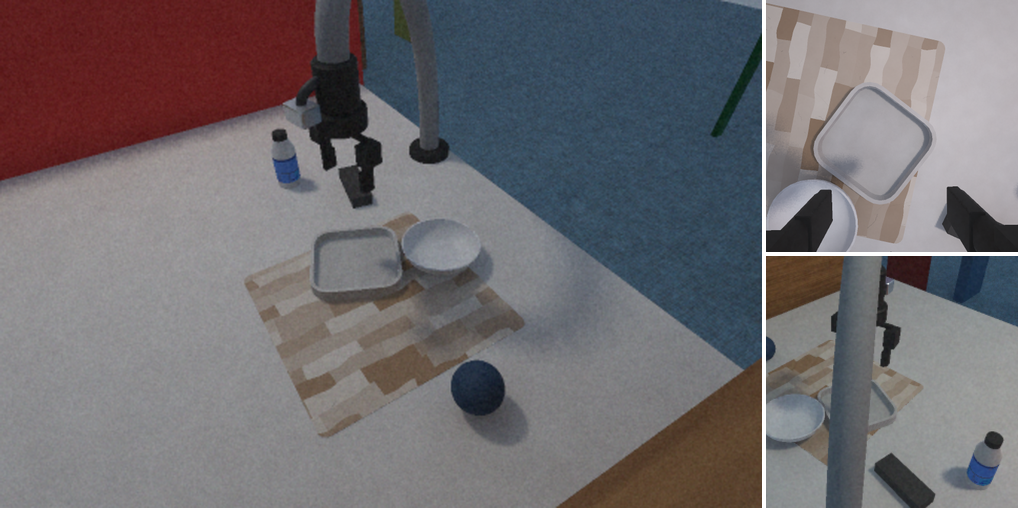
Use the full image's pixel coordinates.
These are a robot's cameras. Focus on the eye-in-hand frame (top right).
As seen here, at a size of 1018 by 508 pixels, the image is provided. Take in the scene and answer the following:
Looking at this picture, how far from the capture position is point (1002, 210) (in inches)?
11.43

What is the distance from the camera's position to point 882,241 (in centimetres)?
28.5

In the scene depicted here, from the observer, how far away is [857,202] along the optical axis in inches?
11.02

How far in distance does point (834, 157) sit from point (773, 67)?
0.573ft

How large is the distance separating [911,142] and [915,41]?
16.1 centimetres

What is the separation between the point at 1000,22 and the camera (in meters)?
0.273

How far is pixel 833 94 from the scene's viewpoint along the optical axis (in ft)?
0.882

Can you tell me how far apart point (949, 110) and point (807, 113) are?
23.0cm

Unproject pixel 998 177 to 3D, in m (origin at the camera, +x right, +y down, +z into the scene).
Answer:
(0.174, 0.084, 0.287)

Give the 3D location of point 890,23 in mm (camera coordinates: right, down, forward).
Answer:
(-3, -164, 267)

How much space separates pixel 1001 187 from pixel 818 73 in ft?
1.155

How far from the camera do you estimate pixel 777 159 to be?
271 millimetres

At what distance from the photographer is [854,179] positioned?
0.275 metres

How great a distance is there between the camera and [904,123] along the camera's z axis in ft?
0.894

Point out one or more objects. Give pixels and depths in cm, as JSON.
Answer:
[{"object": "bowl", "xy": [840, 225], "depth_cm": 27.5}, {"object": "tray", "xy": [875, 143], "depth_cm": 27.3}]
